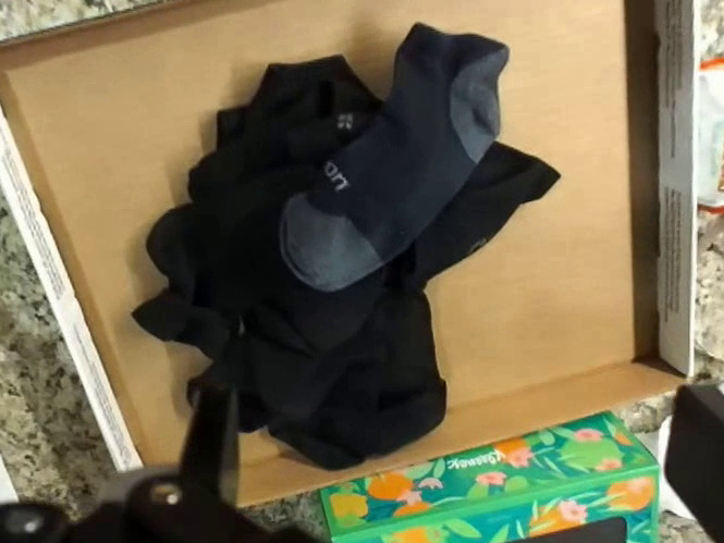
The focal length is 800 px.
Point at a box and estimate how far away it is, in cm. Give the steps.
Location: (563, 479)
Edges: (324, 506), (657, 496)
Size in pixels = sqrt((657 - 324)^2 + (506 - 496)^2) = 333 px
Physical size: about 22.7 cm
Depth = focal length * physical size / size in pixels = 800 * 22.7 / 333 = 54.5 cm
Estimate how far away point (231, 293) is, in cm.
50.3
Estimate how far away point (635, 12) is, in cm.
48.4
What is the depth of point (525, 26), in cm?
47.7
